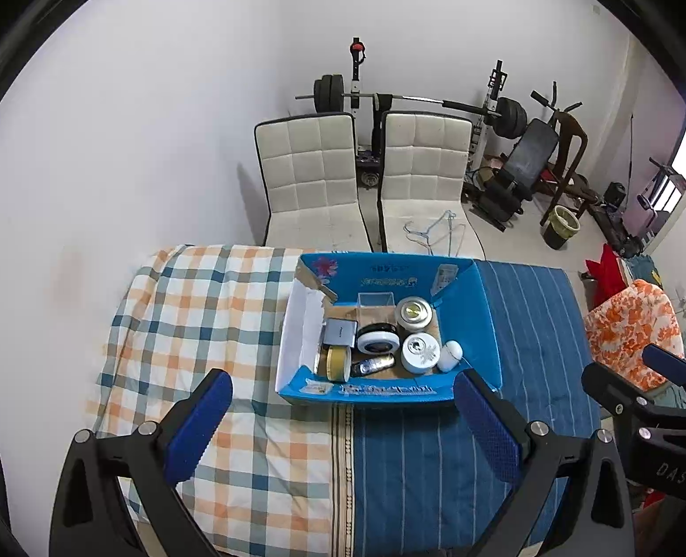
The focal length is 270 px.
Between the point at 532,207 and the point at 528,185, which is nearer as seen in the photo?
the point at 528,185

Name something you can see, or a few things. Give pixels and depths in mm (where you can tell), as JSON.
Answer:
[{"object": "clear plastic box", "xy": [375, 304]}, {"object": "blue striped cover", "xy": [533, 327], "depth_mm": 506}, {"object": "open blue cardboard box", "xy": [488, 318], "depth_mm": 405}, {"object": "small grey box", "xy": [340, 333], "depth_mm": 480}, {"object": "checked orange-and-teal quilt", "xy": [194, 309], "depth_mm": 545}, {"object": "round black-and-white case", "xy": [378, 338], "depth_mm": 439}]

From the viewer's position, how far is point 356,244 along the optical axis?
1.048 metres

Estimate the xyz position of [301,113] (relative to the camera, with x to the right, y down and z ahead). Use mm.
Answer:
(-306, -1247, 1757)

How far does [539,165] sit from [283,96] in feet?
6.015

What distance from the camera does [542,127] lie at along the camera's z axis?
4.413 ft

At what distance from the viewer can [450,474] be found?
35.1cm

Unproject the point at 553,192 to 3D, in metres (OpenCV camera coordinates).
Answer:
(1.629, -0.695, 1.559)

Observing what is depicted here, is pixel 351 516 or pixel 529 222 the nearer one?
pixel 351 516

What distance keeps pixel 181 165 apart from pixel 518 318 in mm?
1033

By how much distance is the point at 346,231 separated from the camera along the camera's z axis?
3.596 feet

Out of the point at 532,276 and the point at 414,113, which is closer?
the point at 532,276

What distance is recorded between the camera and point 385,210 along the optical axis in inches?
45.57

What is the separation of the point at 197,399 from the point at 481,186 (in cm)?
218.9

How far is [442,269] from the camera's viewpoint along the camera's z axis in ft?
1.607

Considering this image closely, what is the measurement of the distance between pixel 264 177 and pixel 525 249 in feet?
5.597

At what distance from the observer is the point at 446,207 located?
1168mm

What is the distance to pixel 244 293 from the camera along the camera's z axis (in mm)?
575
